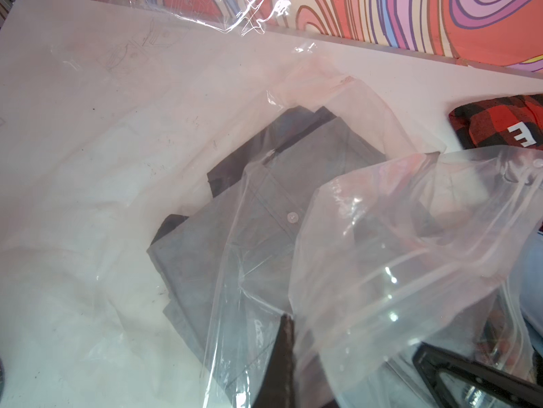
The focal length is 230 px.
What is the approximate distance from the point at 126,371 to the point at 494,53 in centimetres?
75.0

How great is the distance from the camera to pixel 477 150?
0.310 meters

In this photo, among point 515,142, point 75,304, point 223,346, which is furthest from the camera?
point 515,142

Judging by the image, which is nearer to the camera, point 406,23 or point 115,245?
point 115,245

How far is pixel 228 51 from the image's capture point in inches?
14.45

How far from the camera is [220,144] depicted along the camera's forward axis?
1.057 ft

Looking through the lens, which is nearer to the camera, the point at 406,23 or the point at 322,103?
the point at 322,103

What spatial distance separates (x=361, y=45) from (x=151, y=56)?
349 mm

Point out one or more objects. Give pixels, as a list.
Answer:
- shirt (281, 197)
- bag (406, 246)

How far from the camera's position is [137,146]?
12.41 inches

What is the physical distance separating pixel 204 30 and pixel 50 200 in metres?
0.311

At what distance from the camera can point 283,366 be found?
0.223 ft

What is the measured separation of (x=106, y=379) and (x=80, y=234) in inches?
5.79

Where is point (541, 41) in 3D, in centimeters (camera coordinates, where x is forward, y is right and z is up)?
(37.4, 50.6, 28.4)

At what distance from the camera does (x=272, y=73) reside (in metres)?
0.360

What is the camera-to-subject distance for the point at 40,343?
0.253 metres

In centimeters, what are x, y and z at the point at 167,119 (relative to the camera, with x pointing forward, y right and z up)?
(32.8, -14.2, 11.0)

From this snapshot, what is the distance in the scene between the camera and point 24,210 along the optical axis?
28.7cm
